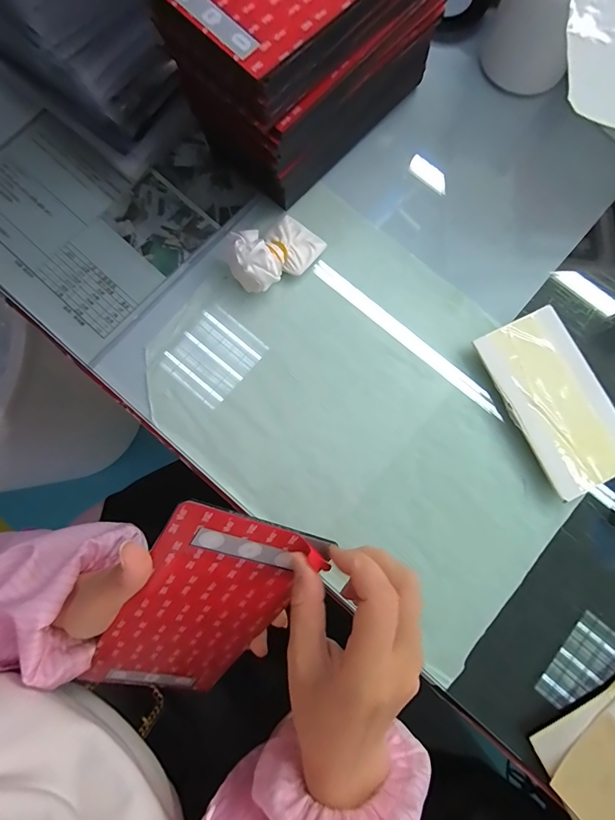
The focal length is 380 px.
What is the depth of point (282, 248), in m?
0.31
